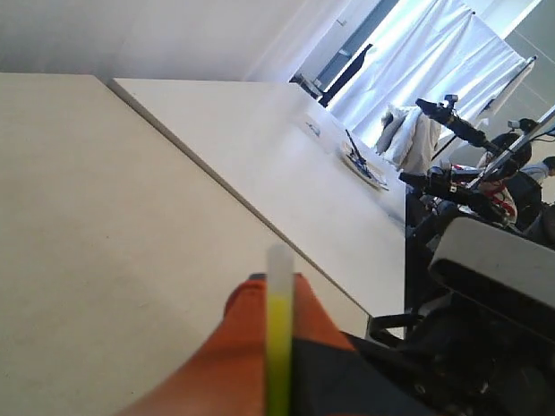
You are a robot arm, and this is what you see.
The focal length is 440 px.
Operator: In terms of distance from the camera, does point (x=412, y=96) exceed point (x=405, y=232)? Return a boolean.
Robot: true
Operator: Check whether the distance from the camera to point (x=525, y=128) is below 3 metres. Return a boolean.
Robot: true
Operator: From the camera, how far is point (x=390, y=240) in m?
Robot: about 1.24 metres
Operator: Depth reading at point (x=50, y=328) in m?
Robot: about 0.40 metres
Operator: From the camera, how far is point (x=217, y=321) in m?
Robot: about 0.54 metres
Operator: Estimate, in the real 3D scene, the distance from point (x=50, y=328) to point (x=217, y=321). Measure in m.
Robot: about 0.20 metres
Operator: So how far away from us is point (x=305, y=326) in this picture in m?
Robot: about 0.09 metres
Operator: How far are point (x=405, y=232) and point (x=412, y=96) from each other in m?
Robot: about 2.20 metres
